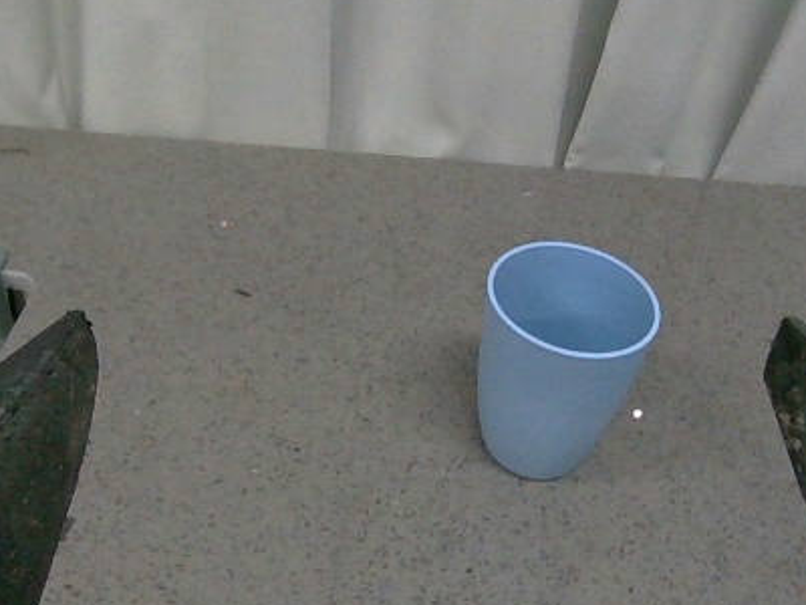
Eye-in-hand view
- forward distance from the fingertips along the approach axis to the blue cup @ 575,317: 250 millimeters
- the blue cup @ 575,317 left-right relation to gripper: right
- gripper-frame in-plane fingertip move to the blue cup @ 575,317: 107 millimeters right, 194 millimeters down
